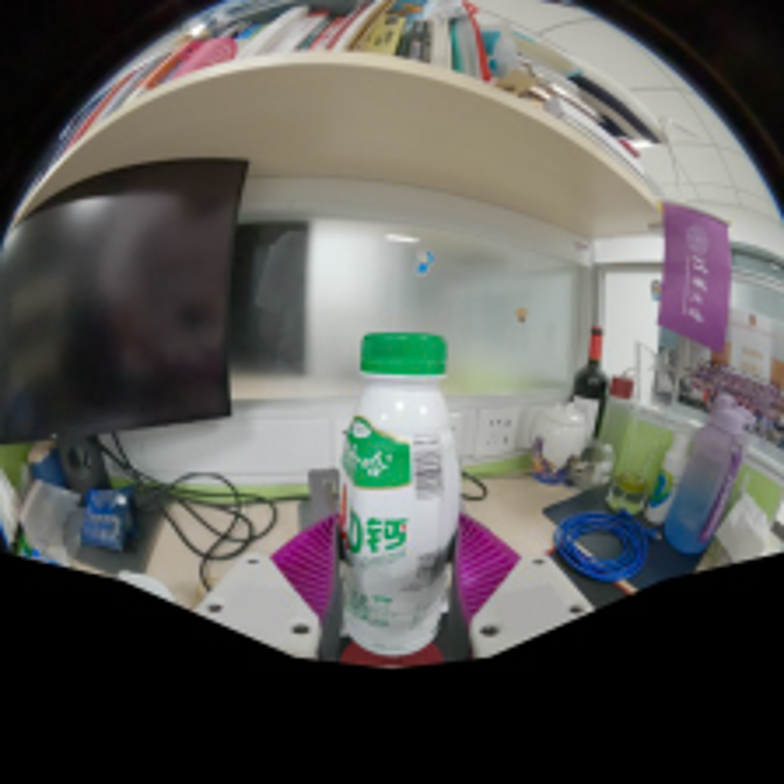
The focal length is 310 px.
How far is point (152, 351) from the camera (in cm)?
25.2
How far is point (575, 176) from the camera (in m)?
0.261
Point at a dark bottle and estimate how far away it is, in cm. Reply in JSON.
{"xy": [589, 390], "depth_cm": 47.2}
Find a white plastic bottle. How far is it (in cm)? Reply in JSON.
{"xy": [400, 470], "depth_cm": 10.4}
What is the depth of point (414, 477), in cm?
10.4
